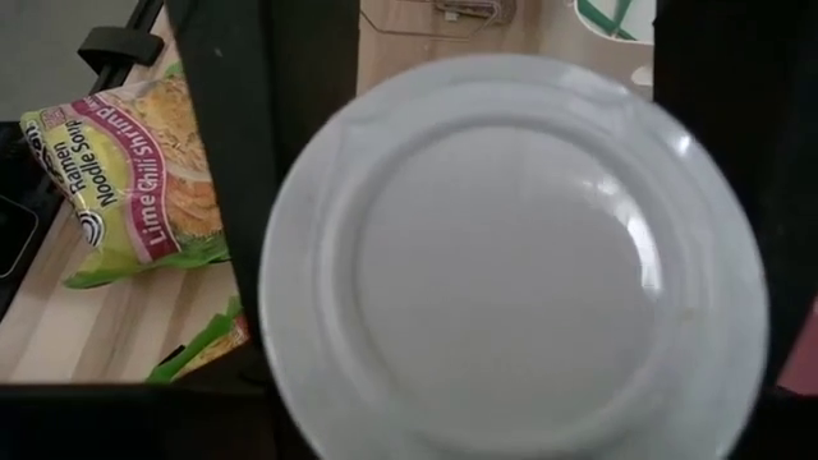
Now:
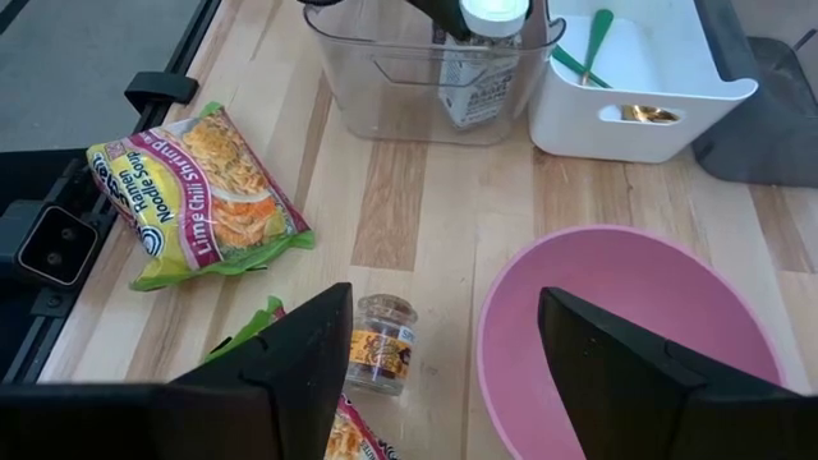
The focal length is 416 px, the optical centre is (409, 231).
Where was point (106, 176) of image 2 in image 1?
[41, 150]
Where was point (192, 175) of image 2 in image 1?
[145, 149]
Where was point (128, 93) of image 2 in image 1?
[82, 52]
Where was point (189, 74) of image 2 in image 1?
[154, 31]
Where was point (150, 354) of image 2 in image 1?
[97, 362]
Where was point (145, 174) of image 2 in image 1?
[85, 147]
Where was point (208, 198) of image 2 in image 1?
[163, 177]
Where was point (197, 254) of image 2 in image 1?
[148, 244]
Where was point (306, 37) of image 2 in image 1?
out of view
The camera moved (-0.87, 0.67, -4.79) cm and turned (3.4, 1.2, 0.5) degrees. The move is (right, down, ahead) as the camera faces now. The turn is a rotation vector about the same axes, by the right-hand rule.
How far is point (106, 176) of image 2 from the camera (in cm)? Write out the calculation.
Match in image 1: (41, 150)
Lens distortion: small
With the camera's turn undone = (41, 150) rotated by (-3.4, -1.2, -0.5) degrees = (28, 177)
Parallax in x = 28 - 106 = -78 px
Pixels from centre = 28 - 409 = -381 px
Depth = (focal length × move right - pixels from centre × move ahead) / parallax = (416 × (-0.87) - (-381) × (-4.79)) / (-78) = (-361.92 - 1824.99) / (-78) = -2186.91 / (-78) = 28.0 cm
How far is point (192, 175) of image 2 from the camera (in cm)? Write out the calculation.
Match in image 1: (145, 149)
Lens distortion: small
With the camera's turn undone = (145, 149) rotated by (-3.4, -1.2, -0.5) degrees = (135, 176)
Parallax in x = 135 - 192 = -57 px
Pixels from centre = 135 - 409 = -274 px
Depth = (focal length × move right - pixels from centre × move ahead) / parallax = (416 × (-0.87) - (-274) × (-4.79)) / (-57) = (-361.92 - 1312.46) / (-57) = -1674.38 / (-57) = 29.4 cm
